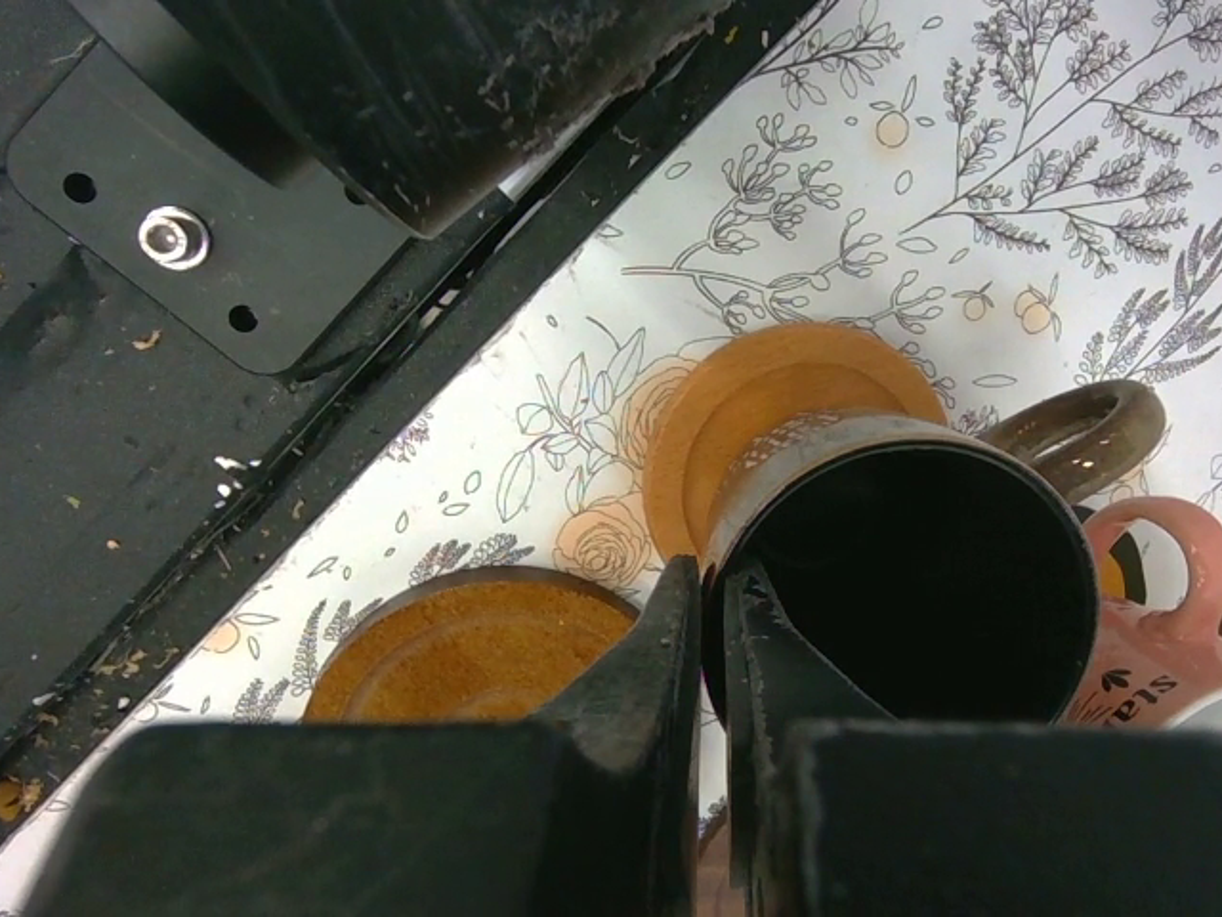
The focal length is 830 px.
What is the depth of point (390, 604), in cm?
22.2
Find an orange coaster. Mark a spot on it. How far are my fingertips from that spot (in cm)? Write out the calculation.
Where the fingertips would meet: pixel (715, 569), depth ≈ 14.9 cm
Orange coaster: pixel (787, 371), depth ≈ 22.4 cm
Ahead = object depth - fingertip depth = 22.4 - 14.9 = 7.5 cm
Right of the fingertips ≈ 1.9 cm
Down from the fingertips ≈ -4.4 cm
Total distance = √(ahead² + right² + down²) = √(7.5² + 1.9² + (-4.4)²) = 8.9 cm
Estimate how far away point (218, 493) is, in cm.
20.7
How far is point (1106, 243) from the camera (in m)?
0.240
